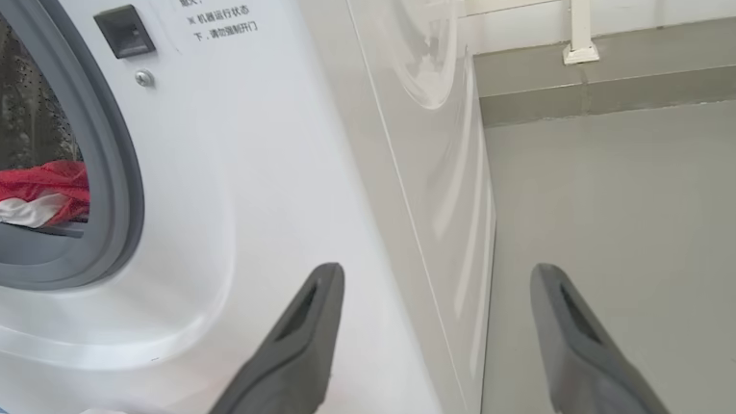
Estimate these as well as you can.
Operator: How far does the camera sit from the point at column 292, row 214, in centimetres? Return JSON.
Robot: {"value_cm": 26.2}
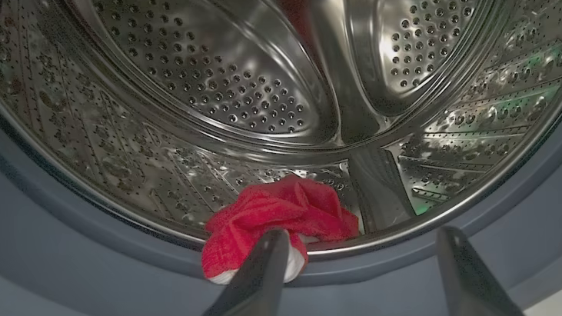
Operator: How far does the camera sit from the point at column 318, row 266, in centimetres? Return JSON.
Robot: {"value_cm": 24.9}
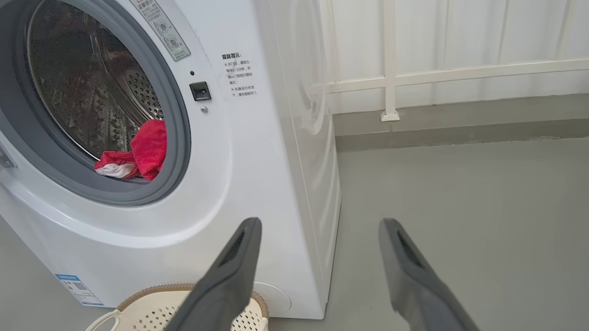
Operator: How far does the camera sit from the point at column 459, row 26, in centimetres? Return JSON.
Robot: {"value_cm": 115.0}
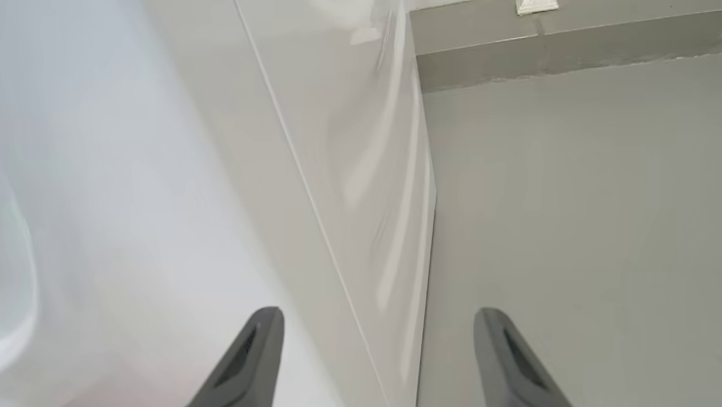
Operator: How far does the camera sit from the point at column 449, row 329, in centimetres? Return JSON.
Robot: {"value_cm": 52.9}
